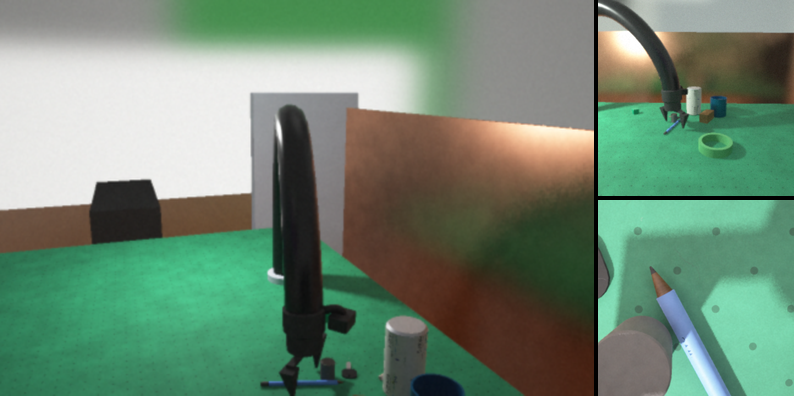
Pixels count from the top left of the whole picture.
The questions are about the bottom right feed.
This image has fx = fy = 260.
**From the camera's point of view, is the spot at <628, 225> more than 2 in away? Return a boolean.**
true

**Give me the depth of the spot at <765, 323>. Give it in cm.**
11 cm

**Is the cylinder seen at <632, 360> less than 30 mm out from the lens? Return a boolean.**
false

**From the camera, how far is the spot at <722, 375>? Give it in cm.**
11 cm

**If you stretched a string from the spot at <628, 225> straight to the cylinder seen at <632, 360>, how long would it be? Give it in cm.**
6 cm

